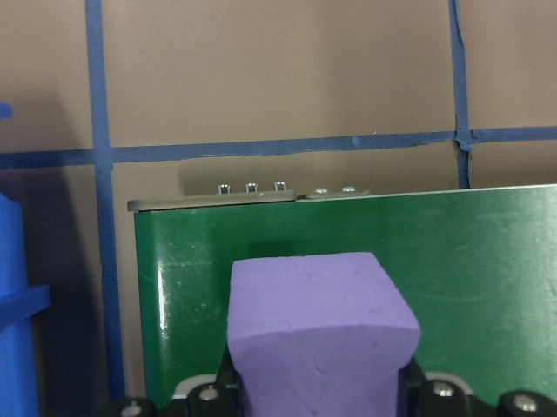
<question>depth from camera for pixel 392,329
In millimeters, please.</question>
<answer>118 mm</answer>
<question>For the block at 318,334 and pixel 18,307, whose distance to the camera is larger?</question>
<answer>pixel 18,307</answer>
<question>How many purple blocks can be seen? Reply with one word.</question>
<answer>One</answer>
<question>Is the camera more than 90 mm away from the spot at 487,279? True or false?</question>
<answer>true</answer>
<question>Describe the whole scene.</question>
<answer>A purple block is at the gripper at the bottom of the view, in front of a shiny green surface with metal pieces along its top edge. Behind it is a brown surface marked with crossing strips of blue tape. Part of a bright blue object shows at the left edge.</answer>
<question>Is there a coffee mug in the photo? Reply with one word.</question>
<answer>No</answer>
